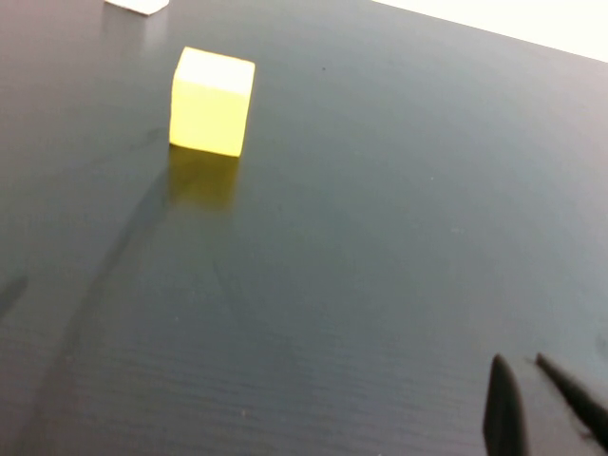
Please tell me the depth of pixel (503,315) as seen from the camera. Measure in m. 0.250 metres
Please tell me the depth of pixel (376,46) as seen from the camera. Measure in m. 0.454 metres
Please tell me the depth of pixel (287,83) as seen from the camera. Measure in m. 0.371 metres
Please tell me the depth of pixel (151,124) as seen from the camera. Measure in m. 0.299 metres
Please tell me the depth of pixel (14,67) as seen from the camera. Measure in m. 0.311 metres
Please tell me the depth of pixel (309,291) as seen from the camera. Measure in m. 0.234 metres
